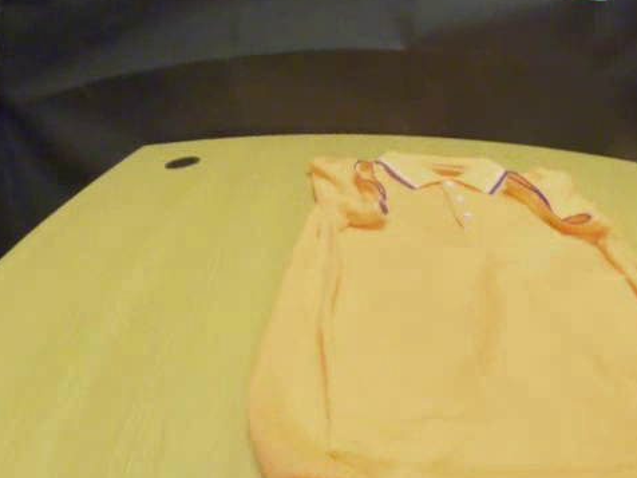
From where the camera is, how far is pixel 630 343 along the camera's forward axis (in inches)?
10.06

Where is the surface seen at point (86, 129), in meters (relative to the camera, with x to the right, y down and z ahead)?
(-0.554, -0.317, 0.884)

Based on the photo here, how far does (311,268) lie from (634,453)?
298 mm

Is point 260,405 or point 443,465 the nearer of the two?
point 443,465

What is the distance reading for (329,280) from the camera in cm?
35.6

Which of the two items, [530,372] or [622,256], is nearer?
[530,372]

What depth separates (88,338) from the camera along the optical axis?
0.32 meters

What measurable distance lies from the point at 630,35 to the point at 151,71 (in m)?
0.98

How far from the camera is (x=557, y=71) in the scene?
693 mm

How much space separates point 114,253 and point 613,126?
942 mm

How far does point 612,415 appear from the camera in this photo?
0.20 metres

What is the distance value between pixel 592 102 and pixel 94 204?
93.9 centimetres

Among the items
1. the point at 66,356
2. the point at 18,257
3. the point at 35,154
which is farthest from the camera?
the point at 35,154

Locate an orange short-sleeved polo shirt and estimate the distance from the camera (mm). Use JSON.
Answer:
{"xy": [486, 355], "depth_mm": 263}

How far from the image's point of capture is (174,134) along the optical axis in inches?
34.88

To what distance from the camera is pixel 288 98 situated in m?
0.81

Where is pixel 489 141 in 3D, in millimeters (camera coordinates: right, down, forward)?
(334, -237, 801)

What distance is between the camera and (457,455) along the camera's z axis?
192 millimetres

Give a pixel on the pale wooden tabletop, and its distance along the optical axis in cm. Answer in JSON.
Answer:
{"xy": [84, 382], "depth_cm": 27.2}
